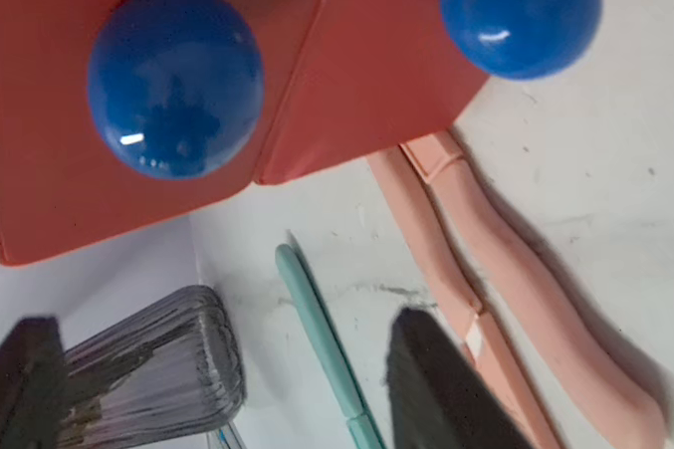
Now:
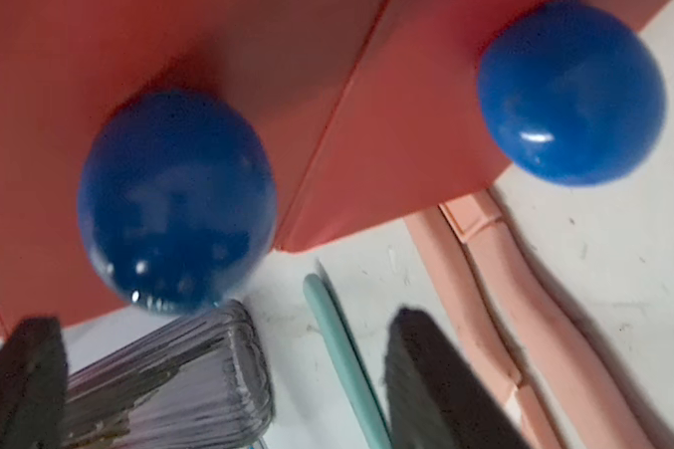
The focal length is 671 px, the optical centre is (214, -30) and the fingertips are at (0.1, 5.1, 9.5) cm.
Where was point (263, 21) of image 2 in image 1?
out of view
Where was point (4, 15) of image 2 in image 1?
out of view
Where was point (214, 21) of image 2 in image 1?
out of view
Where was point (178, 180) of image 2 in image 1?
[180, 57]
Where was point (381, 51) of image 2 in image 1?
out of view
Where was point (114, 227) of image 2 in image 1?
[122, 101]
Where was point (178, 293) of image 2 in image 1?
[177, 154]
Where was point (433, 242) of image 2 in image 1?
[399, 186]
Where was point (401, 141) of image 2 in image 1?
[370, 66]
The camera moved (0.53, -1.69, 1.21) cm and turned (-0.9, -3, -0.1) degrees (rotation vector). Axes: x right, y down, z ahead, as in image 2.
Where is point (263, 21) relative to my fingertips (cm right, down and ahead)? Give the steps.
Same point in image 1: out of view, so can't triangulate
Depth by eye ≈ 9.7 cm
Right of the camera = (x - centre x) * depth / focal length = (263 - 214) * 9.7 / 671 = 0.7 cm
Down from the camera = (y - centre y) * depth / focal length = (21 - (-30)) * 9.7 / 671 = 0.7 cm
From the fingertips = (right, down, depth) - fingertips = (0.7, 0.7, 9.7) - (0.1, 5.1, 9.5) = (0.6, -4.4, 0.2) cm
Is that point where the fingertips would close? no
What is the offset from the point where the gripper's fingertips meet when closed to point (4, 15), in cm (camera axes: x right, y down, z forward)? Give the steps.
Same point in image 1: out of view, so can't triangulate
Depth by eye ≈ 8.0 cm
Right of the camera = (x - centre x) * depth / focal length = (4 - 214) * 8.0 / 671 = -2.5 cm
Down from the camera = (y - centre y) * depth / focal length = (15 - (-30)) * 8.0 / 671 = 0.5 cm
From the fingertips = (right, down, depth) - fingertips = (-2.5, 0.5, 8.0) - (0.1, 5.1, 9.5) = (-2.6, -4.6, -1.5) cm
Is that point where the fingertips would close? no
